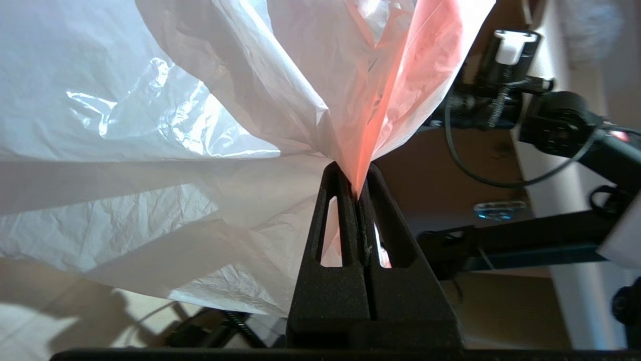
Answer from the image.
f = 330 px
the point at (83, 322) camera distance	70.4 centimetres
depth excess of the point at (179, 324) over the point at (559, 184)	22.1 centimetres
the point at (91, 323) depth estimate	71.2 centimetres
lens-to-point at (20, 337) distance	63.6 centimetres
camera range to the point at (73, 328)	69.0 centimetres
